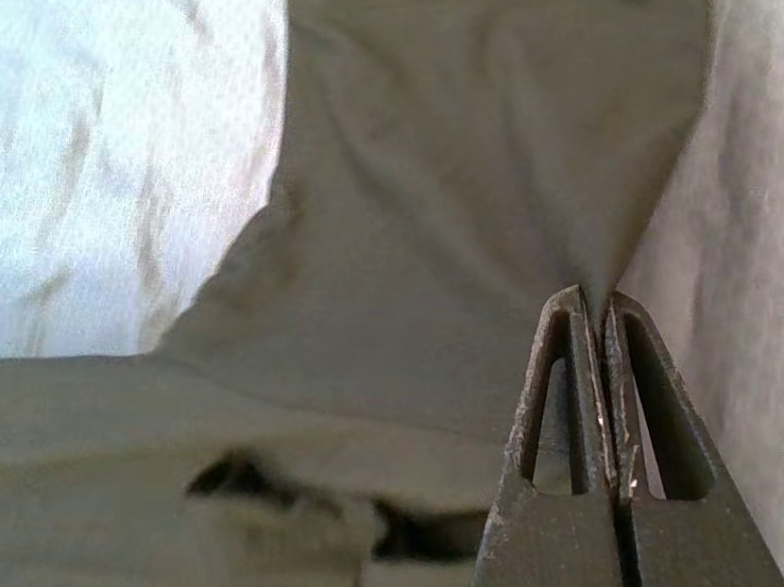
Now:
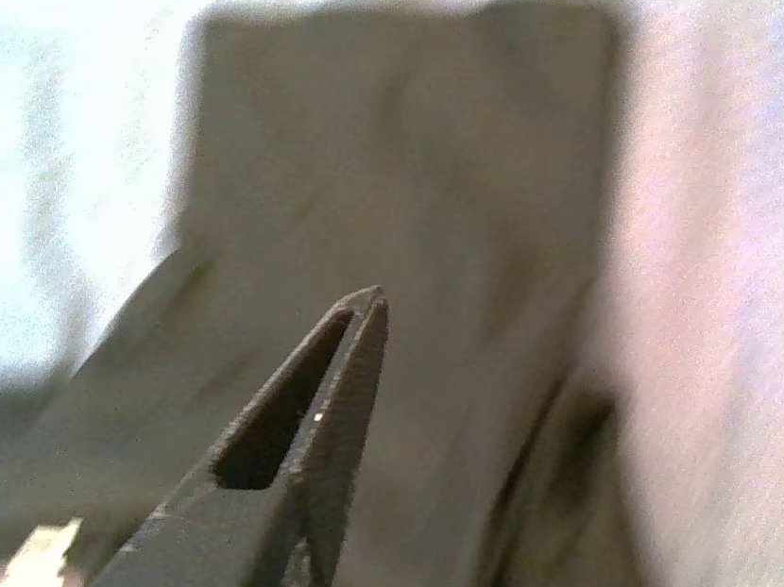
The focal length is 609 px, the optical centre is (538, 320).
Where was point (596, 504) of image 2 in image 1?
out of view
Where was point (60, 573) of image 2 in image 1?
out of view
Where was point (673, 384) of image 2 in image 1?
out of view
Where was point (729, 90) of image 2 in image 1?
out of view
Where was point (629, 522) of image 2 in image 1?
out of view
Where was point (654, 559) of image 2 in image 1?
out of view
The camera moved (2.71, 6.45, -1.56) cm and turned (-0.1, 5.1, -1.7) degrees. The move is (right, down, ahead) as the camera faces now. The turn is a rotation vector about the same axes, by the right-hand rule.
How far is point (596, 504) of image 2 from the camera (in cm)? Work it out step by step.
Same point in image 1: out of view, so can't triangulate
Depth ≈ 18.6 cm
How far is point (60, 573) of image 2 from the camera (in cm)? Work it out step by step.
Same point in image 1: out of view, so can't triangulate
Depth ≈ 23.5 cm
